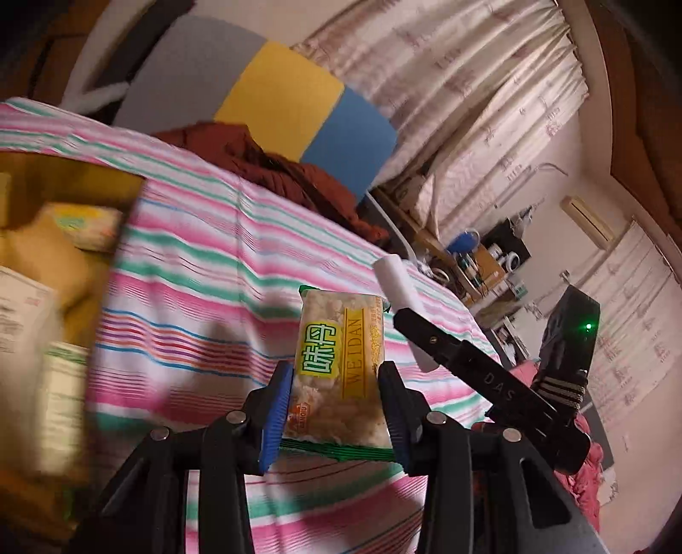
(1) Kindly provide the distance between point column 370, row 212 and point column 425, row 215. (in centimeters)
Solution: 43.2
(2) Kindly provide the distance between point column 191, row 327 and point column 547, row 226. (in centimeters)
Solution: 344.5
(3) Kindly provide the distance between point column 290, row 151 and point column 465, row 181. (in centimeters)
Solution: 115.9
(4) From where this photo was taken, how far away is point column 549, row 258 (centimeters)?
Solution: 230.2
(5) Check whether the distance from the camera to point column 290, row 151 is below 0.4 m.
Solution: No
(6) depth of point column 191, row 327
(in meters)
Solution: 0.176
